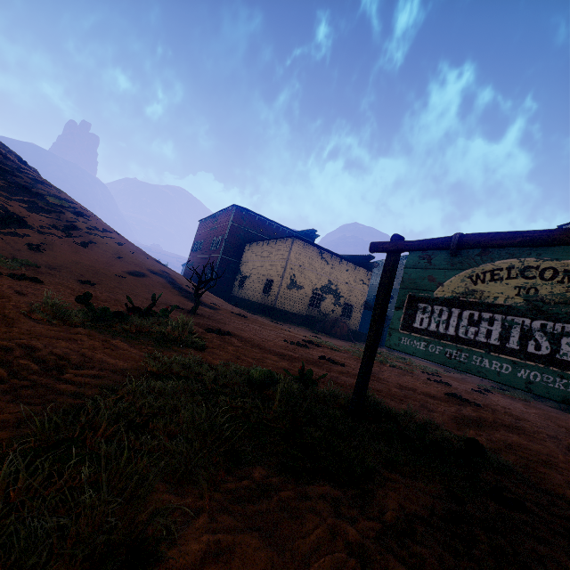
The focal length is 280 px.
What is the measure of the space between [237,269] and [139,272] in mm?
19365

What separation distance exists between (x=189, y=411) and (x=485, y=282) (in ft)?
8.91

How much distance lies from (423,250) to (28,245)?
14495mm

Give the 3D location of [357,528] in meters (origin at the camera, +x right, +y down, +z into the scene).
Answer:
(0.38, 1.29, 1.51)

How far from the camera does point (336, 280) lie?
87.8 feet

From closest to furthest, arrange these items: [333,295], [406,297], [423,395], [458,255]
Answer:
1. [458,255]
2. [406,297]
3. [423,395]
4. [333,295]

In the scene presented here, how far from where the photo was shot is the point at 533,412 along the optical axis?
28.2 ft

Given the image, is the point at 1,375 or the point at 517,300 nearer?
the point at 1,375

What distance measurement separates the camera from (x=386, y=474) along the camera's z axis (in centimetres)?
218

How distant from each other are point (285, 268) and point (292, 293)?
7.40ft

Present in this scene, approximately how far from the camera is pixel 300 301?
2484cm

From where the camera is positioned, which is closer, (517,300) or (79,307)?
(517,300)

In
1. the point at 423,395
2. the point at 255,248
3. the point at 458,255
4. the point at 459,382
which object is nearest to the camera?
the point at 458,255

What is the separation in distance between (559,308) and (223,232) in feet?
110

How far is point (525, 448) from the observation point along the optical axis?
426 centimetres

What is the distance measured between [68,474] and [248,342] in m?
5.49

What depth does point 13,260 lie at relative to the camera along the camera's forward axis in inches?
362

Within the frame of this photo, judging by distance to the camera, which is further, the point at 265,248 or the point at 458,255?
the point at 265,248

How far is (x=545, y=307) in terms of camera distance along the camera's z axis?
7.07 ft

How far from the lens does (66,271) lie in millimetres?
10547

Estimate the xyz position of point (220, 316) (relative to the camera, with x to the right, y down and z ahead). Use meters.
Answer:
(-2.65, 1.30, 11.70)

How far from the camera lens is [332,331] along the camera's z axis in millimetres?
23172

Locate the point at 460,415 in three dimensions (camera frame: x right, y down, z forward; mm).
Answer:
(3176, 2368, 5172)
